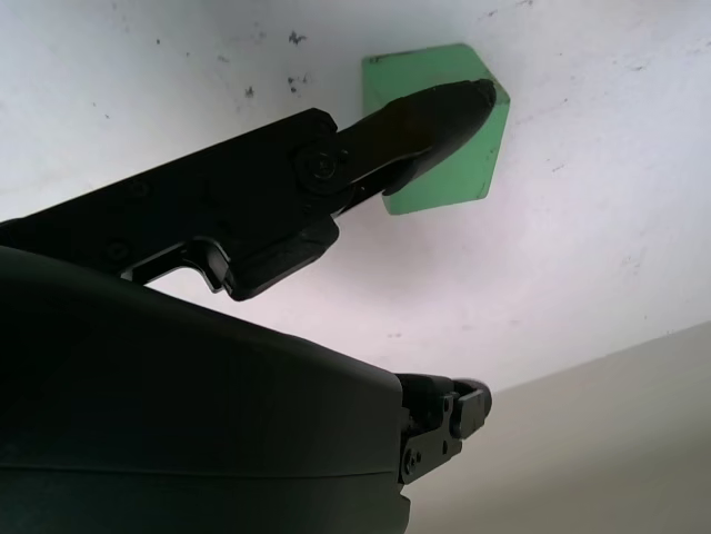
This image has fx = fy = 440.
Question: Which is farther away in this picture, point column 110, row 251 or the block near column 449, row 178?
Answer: That would be the block near column 449, row 178.

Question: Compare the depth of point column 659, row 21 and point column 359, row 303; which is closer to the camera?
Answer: Point column 659, row 21 is closest.

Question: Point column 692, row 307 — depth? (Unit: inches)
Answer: The depth is 19.9 inches.

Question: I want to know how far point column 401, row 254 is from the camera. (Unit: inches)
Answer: It's about 12.0 inches away.

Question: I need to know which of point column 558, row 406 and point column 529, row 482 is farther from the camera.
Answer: That's point column 529, row 482.

